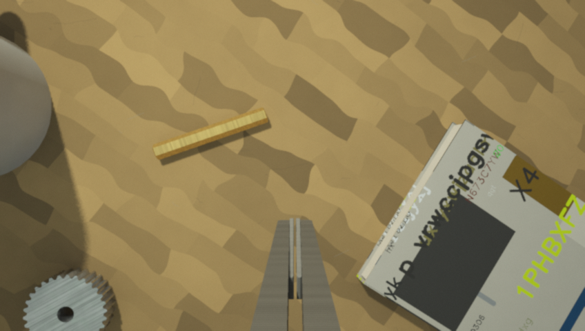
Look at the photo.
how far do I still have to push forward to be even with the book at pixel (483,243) 10.4cm from the fingertips.
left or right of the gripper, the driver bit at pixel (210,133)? left
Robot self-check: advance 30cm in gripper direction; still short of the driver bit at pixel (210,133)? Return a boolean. False
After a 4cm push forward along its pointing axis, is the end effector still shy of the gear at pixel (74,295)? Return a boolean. True
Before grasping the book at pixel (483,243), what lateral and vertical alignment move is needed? Go 11.9cm to the right and 6.9cm down.
